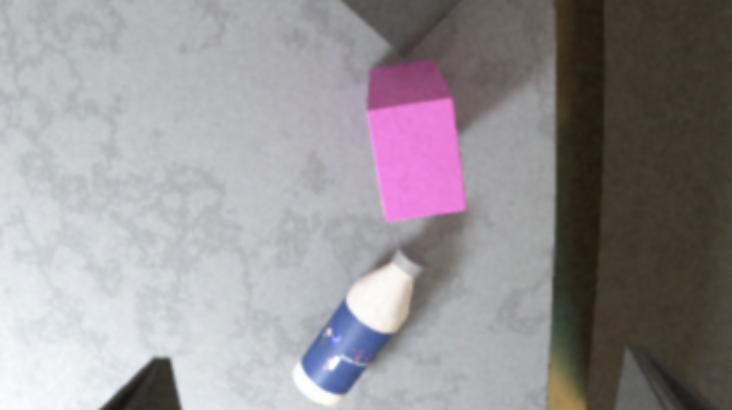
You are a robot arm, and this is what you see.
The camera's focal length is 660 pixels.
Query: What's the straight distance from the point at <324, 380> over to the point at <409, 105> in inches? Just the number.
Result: 13
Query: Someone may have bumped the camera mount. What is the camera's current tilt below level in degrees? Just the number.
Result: 68
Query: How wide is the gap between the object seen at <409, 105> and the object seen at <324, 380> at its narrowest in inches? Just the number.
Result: 3
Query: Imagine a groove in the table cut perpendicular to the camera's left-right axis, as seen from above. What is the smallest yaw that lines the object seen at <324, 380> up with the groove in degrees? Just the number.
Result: 30
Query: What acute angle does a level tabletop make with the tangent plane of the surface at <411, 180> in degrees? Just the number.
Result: 0
